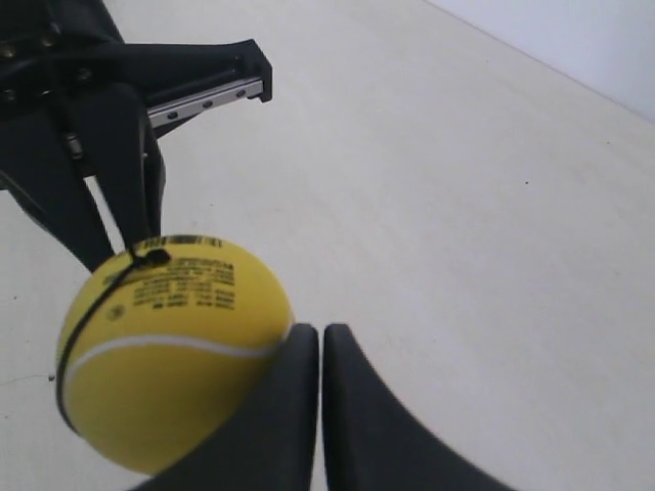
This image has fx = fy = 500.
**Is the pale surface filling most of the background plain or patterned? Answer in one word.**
Plain

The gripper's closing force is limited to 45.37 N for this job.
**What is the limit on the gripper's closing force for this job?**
The closing force is limited to 45.37 N.

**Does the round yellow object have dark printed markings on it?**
Yes, there are dark printed markings on its upper part.

**what is distance of point (341, 146) to the camera
(Unit: centimetres)**
~44.0 centimetres

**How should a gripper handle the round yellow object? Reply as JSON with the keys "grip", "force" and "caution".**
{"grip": "close the fingers on opposite sides, across the middle", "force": "gentle but firm", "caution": "it could roll or slip if gripped off-centre"}

